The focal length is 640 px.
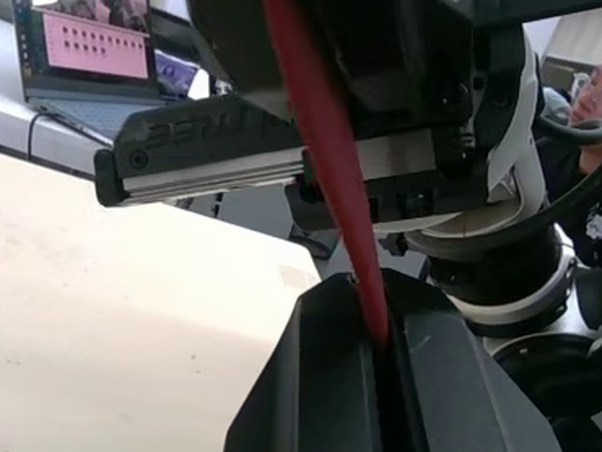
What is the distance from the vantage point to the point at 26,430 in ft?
1.04

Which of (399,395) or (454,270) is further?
(454,270)

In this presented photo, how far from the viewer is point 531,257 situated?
247mm

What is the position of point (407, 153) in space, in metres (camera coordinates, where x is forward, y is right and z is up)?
(0.119, 0.020, 0.014)

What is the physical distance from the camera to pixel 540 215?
225 millimetres

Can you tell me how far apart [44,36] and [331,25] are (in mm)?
1001

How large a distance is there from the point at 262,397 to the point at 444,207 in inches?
2.80

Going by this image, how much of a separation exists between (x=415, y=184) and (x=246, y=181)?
1.40 inches

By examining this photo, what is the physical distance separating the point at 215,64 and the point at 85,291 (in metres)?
0.44

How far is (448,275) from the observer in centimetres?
25.1

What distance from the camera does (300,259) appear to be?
0.72 metres

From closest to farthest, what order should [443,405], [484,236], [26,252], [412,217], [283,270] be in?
[443,405], [412,217], [484,236], [26,252], [283,270]

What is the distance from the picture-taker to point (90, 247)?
545mm

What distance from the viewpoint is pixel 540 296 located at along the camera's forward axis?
0.841 ft

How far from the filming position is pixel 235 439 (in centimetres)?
6.5

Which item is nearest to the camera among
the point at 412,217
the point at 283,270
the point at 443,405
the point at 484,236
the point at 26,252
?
the point at 443,405

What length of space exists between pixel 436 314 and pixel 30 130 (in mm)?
909

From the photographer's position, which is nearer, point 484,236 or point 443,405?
point 443,405

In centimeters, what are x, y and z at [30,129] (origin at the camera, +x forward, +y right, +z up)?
(88.4, -37.2, 13.3)

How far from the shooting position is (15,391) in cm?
34.0

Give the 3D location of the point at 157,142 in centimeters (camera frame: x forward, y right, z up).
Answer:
(13.9, -3.1, 1.8)

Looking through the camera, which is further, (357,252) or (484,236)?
(484,236)

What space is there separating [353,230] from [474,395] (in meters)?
0.02
